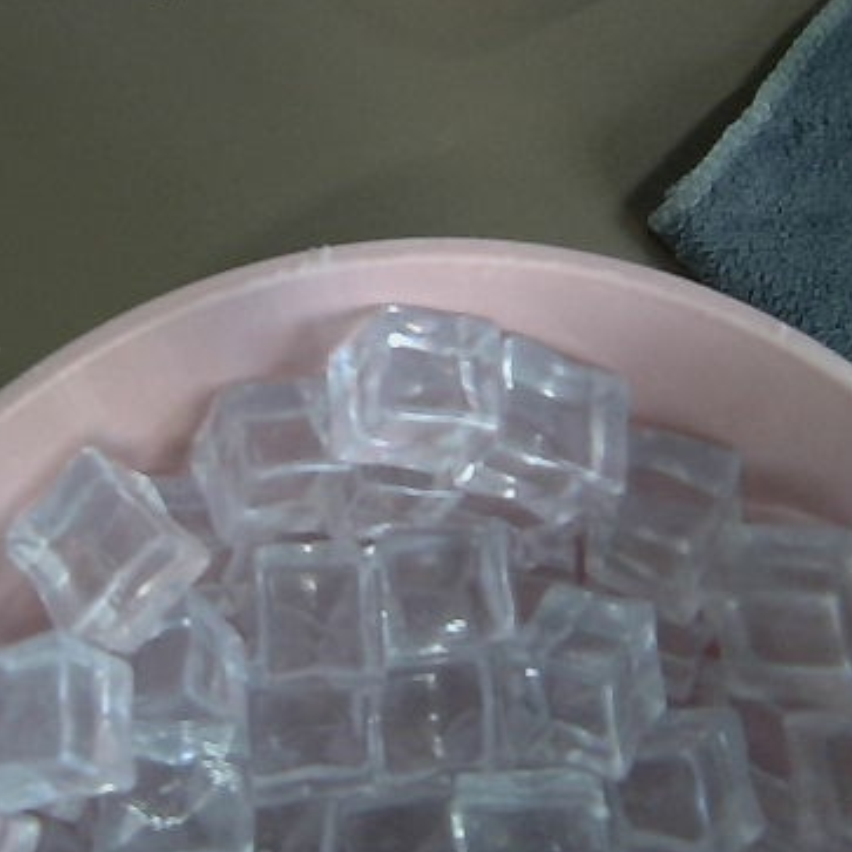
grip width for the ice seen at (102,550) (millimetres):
28
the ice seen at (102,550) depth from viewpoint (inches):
6.8
